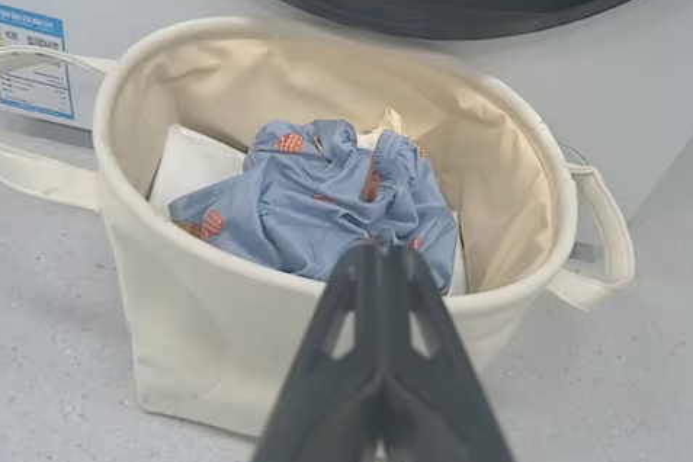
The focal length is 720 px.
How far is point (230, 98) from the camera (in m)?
0.558
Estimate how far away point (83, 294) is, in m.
0.583
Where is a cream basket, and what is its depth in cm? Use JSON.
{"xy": [205, 323], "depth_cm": 43.5}
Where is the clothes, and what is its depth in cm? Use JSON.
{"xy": [311, 196], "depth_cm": 44.3}
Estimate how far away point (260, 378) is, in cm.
46.1
